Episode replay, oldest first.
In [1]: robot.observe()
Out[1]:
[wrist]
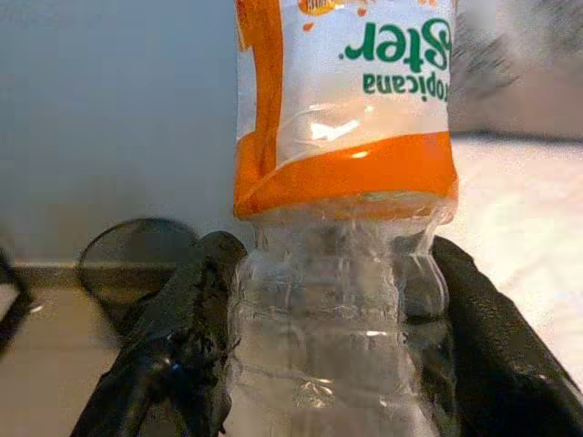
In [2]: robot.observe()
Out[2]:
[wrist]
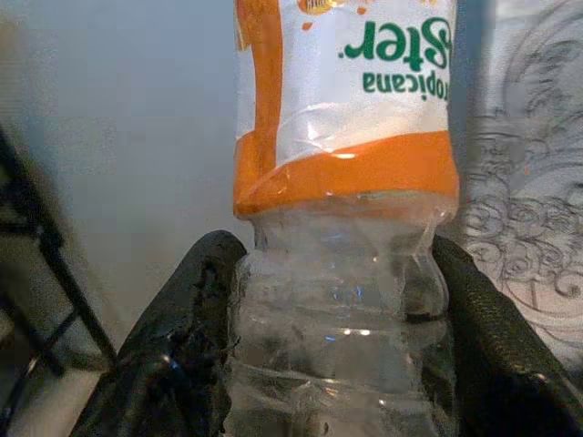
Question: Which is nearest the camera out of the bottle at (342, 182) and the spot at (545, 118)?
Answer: The bottle at (342, 182)

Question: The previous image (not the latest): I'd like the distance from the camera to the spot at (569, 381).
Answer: 0.056 m

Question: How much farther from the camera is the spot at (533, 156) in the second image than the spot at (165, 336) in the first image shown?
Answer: 0.151 m

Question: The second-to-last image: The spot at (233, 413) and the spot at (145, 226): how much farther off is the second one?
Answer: 0.711 m

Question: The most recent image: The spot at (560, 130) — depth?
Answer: 0.204 m

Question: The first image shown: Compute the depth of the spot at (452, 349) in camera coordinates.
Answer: 0.070 m

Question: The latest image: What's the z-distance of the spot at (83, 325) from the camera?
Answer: 0.796 m

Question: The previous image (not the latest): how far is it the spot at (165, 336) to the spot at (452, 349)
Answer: 0.052 m

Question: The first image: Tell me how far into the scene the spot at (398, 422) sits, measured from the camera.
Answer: 0.071 m

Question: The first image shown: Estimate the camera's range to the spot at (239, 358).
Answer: 0.078 m

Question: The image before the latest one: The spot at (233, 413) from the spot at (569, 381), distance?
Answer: 0.060 m

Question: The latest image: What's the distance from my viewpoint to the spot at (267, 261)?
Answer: 0.075 m

